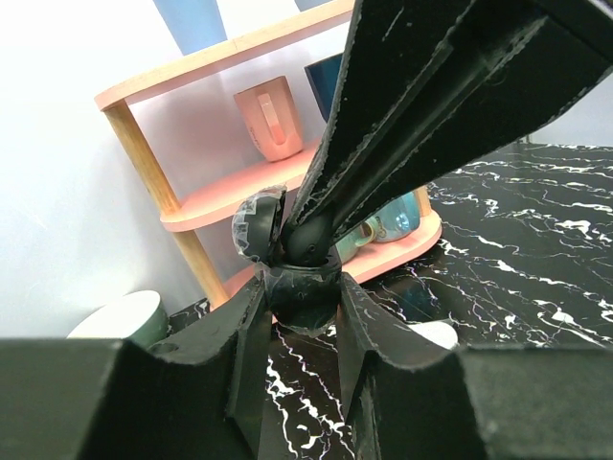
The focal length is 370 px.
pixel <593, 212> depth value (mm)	514
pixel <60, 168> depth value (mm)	554
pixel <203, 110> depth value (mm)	605
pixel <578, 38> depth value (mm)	69
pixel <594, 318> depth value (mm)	364
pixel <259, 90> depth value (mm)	507
